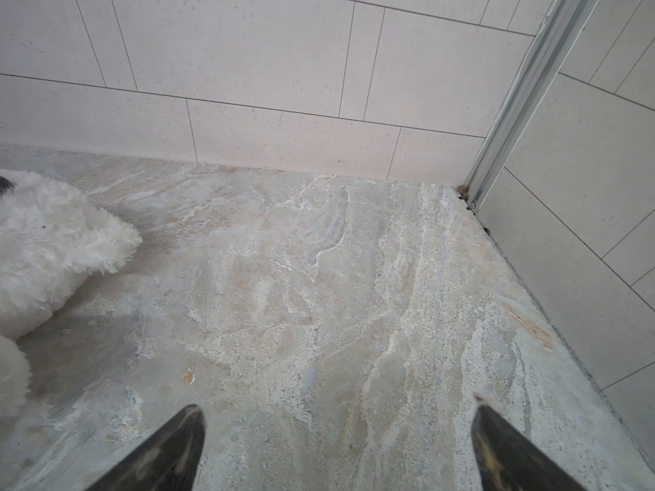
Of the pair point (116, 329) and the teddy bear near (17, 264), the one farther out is point (116, 329).
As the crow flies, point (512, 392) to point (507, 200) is 30.0 cm.
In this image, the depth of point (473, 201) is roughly 48.1 cm.
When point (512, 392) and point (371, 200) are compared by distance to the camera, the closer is point (512, 392).
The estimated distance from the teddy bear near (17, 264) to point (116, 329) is 7.1 cm.
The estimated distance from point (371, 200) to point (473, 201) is 20.5 cm.
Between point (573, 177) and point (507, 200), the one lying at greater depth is point (507, 200).
